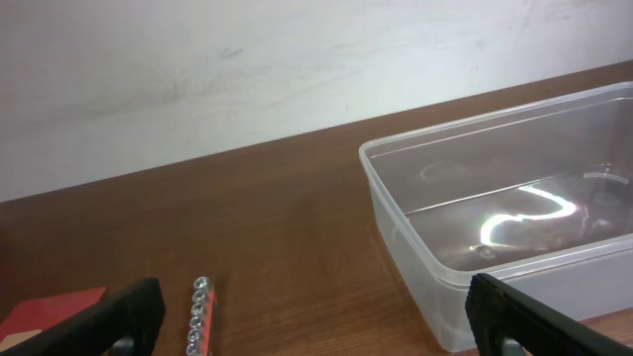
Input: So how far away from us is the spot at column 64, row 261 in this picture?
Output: about 41.0cm
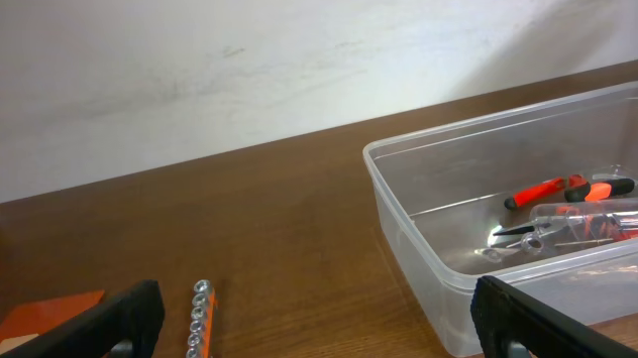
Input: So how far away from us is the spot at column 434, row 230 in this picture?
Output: about 35.2cm
